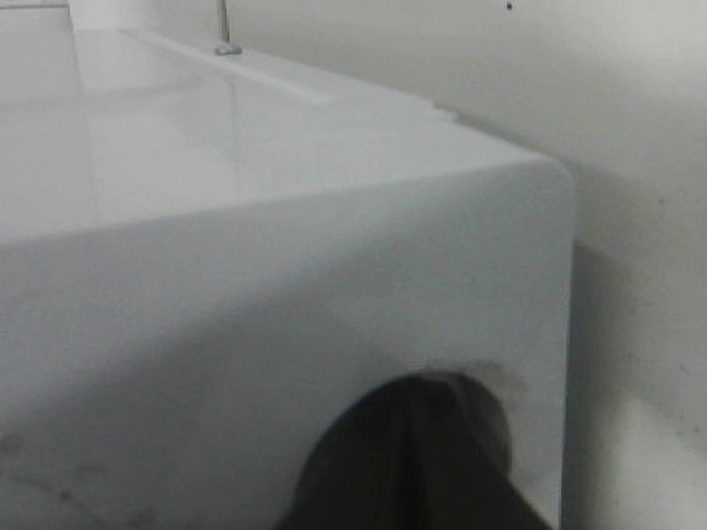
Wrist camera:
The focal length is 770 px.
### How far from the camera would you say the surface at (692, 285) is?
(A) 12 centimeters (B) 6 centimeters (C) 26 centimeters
A

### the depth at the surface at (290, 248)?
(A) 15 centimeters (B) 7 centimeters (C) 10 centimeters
C

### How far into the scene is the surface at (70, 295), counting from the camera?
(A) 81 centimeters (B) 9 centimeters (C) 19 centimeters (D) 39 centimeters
B

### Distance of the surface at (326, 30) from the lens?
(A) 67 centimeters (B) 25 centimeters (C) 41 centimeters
B

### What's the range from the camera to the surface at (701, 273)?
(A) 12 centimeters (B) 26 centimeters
A

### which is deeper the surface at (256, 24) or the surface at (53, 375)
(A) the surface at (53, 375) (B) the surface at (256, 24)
B

